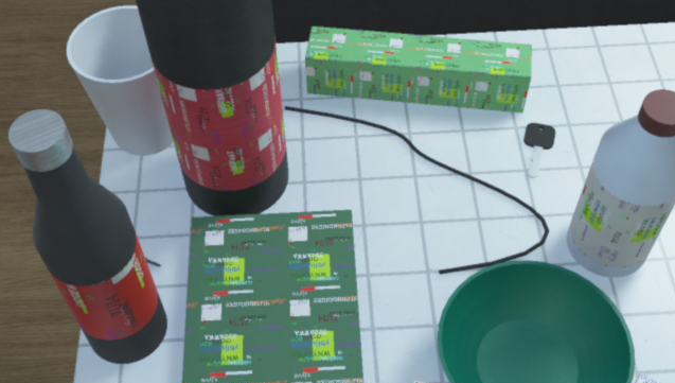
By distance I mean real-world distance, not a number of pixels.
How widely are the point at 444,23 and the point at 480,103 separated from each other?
1.123 ft

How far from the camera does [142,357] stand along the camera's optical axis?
0.637m

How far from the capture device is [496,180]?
2.395 feet

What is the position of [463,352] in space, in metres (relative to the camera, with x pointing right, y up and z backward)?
(0.091, -0.116, -0.625)

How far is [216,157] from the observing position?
25.42 inches

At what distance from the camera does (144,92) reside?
67.9 cm

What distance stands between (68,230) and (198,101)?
0.136 metres

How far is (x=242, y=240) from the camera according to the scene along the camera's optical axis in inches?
27.05

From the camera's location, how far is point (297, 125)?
0.769 m

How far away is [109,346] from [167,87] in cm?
18.7

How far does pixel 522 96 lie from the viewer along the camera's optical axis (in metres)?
0.755

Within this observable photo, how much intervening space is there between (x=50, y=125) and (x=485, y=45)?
41.5 cm

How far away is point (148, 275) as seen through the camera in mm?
596

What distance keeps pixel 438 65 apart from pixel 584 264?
20.7 cm

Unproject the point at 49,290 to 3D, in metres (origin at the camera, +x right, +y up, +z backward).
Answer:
(-0.458, -0.157, -1.379)

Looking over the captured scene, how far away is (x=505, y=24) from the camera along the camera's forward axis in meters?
1.093

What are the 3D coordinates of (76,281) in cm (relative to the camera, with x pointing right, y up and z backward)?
(-16.2, -5.6, -54.0)
